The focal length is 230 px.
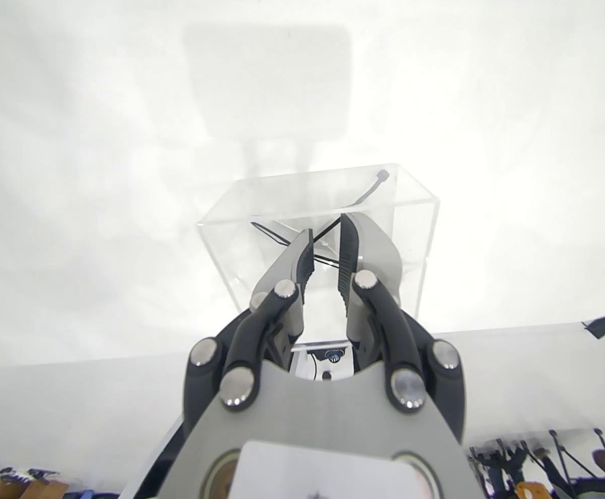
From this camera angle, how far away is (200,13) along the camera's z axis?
81 millimetres

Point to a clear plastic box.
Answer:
[418,230]

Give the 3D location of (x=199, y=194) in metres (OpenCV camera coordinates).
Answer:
(-0.056, -0.032, 0.129)

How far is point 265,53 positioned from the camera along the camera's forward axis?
0.087m

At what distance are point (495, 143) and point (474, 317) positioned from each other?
0.144 m

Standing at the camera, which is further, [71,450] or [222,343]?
[71,450]

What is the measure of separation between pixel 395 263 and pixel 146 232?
14.6 cm

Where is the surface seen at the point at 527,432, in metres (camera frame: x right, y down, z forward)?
(2.382, 1.909, 2.325)

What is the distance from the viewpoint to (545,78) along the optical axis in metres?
0.081

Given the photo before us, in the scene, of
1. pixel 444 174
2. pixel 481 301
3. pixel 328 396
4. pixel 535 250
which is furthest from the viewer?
pixel 481 301

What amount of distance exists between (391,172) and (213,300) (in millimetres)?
155

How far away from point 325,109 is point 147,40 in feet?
0.244

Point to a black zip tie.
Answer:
(370, 190)

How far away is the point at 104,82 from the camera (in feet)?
0.324

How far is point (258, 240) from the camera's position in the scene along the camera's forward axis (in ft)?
0.480

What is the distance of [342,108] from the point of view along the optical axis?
0.316 ft

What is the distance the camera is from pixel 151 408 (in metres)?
1.959

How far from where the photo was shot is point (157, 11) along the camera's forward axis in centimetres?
8.2

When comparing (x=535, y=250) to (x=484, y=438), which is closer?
(x=535, y=250)
